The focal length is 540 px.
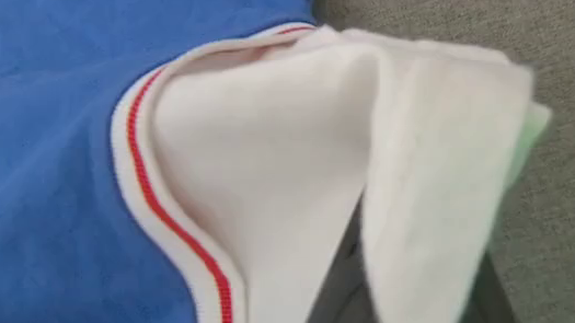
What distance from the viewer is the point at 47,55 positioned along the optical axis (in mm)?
219

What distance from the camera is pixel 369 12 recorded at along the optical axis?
17.4 centimetres

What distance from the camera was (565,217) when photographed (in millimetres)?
138

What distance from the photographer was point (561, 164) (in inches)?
5.48

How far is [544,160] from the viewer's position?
0.464 feet

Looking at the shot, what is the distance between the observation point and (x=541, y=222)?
0.461ft

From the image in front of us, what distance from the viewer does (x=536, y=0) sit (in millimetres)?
148

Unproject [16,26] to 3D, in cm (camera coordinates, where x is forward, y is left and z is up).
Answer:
(23.3, 10.4, 5.3)

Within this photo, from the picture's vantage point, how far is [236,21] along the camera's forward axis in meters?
0.179

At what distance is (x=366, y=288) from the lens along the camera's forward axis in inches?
2.83
